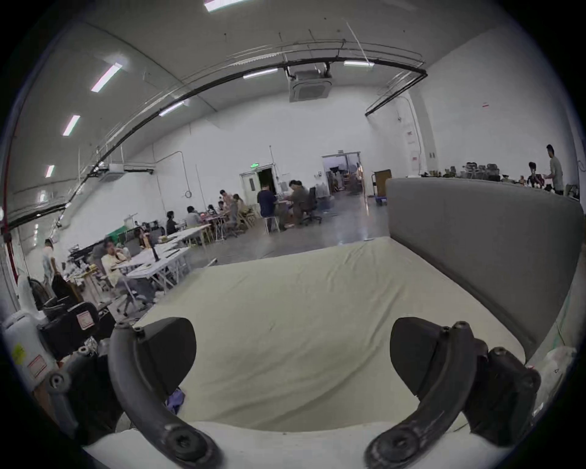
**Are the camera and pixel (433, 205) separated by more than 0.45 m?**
Yes

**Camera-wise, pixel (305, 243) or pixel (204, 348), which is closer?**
Pixel (204, 348)

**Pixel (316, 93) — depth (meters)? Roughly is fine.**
3.3 m

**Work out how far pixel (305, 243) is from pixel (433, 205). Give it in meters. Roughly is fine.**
2.6 m

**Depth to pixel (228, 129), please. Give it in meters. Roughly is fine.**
6.2 m

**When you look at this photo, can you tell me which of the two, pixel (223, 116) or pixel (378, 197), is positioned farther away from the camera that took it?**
Pixel (223, 116)

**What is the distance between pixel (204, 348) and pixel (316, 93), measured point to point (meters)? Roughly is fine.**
4.9 m

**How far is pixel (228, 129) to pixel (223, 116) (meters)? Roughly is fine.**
0.7 m

